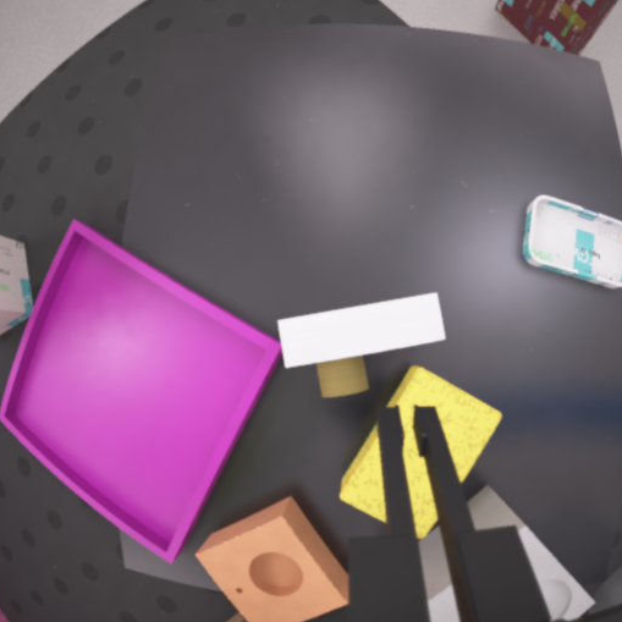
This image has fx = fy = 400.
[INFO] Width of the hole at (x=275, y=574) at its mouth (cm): 3.6 centimetres
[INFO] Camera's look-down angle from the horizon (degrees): 82°
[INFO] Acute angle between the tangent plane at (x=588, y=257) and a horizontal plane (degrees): 0°
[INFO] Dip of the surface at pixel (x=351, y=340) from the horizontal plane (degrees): 0°
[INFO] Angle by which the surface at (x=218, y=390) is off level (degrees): 0°
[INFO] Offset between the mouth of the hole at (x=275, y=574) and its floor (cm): 1.2 centimetres
